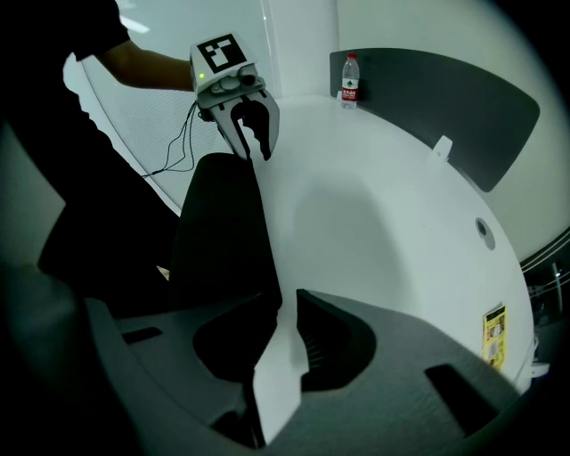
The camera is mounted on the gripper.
So how far away from us is the spot at pixel (362,128) in this picture?
1) 102.4cm
2) 29.4cm
3) 54.8cm
4) 15.7cm
2) 29.4cm
How much extra distance from the camera does the spot at pixel (340,150) have compared with the spot at pixel (305,271)?
1) 21.9cm
2) 10.9cm
3) 44.0cm
4) 88.4cm
2) 10.9cm
Kindly provide the distance between the spot at pixel (224,113) and the spot at pixel (401,221).
1) 18.6cm
2) 28.0cm
3) 12.3cm
2) 28.0cm
Please report the distance between the lens and the spot at pixel (349,240).
1) 13.7cm
2) 6.8cm
3) 55.9cm
4) 27.7cm
1) 13.7cm
Please compare the spot at pixel (401,221) and the spot at pixel (297,181) and say which is nearer to the camera.
1) the spot at pixel (401,221)
2) the spot at pixel (297,181)
1) the spot at pixel (401,221)
